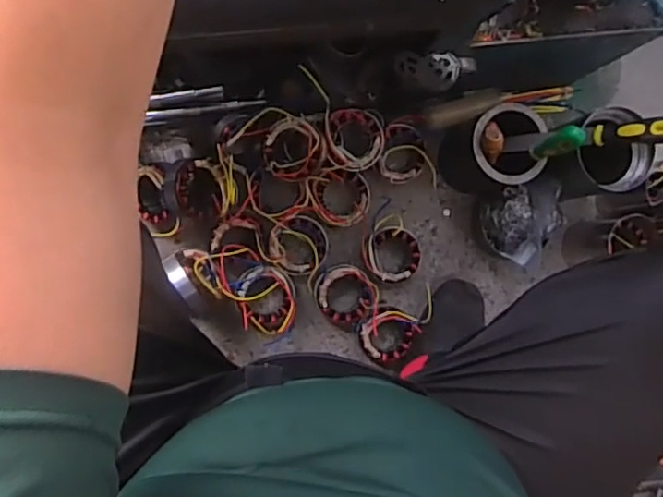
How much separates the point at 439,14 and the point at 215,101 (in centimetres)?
33.3

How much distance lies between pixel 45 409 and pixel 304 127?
0.678 meters

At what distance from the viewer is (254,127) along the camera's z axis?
2.831 feet

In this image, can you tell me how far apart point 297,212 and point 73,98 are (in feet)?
2.321

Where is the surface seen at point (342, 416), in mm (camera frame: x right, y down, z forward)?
(8, 123, 437)

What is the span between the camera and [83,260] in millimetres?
201

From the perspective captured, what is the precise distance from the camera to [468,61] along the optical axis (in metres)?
0.742

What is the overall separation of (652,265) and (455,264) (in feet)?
1.488

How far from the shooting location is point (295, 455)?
0.399 meters

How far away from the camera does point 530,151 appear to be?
838mm

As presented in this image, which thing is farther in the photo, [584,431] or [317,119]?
[317,119]

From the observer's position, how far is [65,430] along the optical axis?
7.75 inches

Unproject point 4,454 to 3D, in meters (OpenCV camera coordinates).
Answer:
(-0.099, 0.063, 0.182)

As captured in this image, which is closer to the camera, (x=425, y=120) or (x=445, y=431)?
(x=445, y=431)

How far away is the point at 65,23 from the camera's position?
18.3 centimetres

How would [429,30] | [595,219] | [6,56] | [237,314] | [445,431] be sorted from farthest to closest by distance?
[595,219] → [237,314] → [429,30] → [445,431] → [6,56]

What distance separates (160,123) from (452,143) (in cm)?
45.2

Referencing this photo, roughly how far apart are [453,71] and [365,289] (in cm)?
34.4

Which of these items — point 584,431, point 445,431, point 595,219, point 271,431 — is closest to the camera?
point 271,431

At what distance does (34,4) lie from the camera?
0.576ft

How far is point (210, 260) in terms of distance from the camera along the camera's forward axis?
33.67 inches

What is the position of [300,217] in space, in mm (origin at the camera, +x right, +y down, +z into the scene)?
(-46, -46, 896)

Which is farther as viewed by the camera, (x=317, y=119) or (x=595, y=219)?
(x=595, y=219)
